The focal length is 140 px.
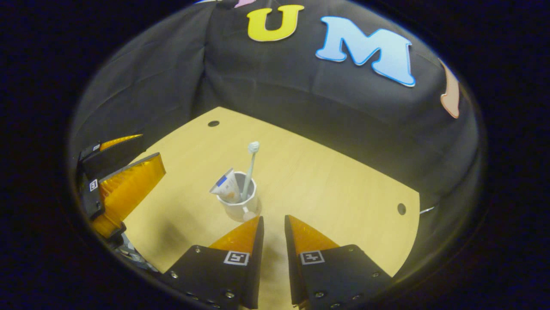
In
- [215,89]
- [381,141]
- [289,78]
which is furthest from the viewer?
[215,89]

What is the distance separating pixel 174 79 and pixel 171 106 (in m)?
0.20

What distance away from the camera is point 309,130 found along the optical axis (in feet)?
1.74

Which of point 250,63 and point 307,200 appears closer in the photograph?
point 307,200

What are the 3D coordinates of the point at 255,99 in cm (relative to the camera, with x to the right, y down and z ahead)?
(-7.3, -37.8, 61.0)

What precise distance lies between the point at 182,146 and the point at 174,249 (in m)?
0.41

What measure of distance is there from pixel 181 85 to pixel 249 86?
438mm

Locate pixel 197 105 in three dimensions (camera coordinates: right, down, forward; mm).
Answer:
(-467, -454, 730)

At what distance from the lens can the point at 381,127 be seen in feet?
1.11

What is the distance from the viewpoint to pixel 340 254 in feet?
0.21

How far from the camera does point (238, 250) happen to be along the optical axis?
82mm

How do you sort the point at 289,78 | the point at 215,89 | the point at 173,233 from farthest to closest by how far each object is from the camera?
the point at 215,89 > the point at 289,78 > the point at 173,233

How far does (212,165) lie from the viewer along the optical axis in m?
0.41

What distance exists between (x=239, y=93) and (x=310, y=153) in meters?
0.50

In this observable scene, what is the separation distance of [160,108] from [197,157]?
2.069 ft

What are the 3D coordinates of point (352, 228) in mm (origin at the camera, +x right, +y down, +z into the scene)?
(201, 168, 279)

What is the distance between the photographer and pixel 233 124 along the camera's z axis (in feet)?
1.89

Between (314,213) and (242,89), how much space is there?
26.71 inches

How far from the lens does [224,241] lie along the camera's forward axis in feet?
0.31

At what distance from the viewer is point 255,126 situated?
0.57 metres

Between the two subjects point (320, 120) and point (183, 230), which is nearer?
point (183, 230)

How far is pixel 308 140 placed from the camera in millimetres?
526

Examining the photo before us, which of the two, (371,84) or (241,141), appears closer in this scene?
(371,84)
